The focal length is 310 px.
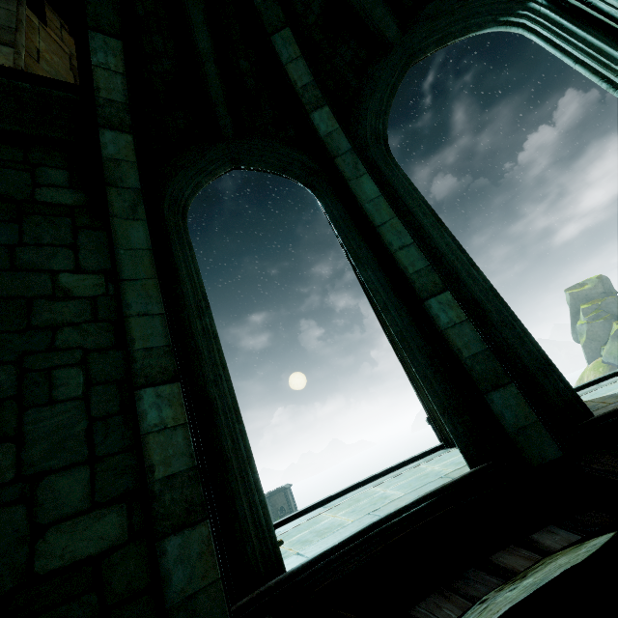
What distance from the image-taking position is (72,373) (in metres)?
2.69

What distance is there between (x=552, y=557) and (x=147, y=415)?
3.32 m

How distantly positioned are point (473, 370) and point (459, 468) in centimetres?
153

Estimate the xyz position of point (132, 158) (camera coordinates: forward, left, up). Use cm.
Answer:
(408, 233, 198)

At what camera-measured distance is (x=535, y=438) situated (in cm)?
299

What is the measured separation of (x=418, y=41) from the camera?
16.0 feet

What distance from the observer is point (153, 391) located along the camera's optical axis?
111 inches

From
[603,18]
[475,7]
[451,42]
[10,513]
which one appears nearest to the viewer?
[10,513]

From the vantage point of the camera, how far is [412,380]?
6492 mm

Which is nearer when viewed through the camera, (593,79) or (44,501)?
(44,501)

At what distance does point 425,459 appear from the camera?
20.2 feet

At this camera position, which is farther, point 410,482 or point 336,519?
point 410,482

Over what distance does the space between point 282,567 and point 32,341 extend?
2986mm

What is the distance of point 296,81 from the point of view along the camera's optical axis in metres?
4.88

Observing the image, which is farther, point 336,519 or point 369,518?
point 336,519

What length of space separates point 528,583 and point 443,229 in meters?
3.76

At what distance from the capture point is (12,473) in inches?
86.0

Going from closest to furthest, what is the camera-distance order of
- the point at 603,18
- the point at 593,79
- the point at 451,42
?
1. the point at 603,18
2. the point at 593,79
3. the point at 451,42

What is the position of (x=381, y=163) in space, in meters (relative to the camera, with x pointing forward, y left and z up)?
(4.90, -1.16, 2.31)

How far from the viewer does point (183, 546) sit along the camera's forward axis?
2320 mm

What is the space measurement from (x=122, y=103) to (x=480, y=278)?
5296 millimetres

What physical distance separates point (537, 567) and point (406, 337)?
7.59 ft

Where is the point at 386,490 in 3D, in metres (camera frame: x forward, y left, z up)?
(4.73, -1.19, -2.77)
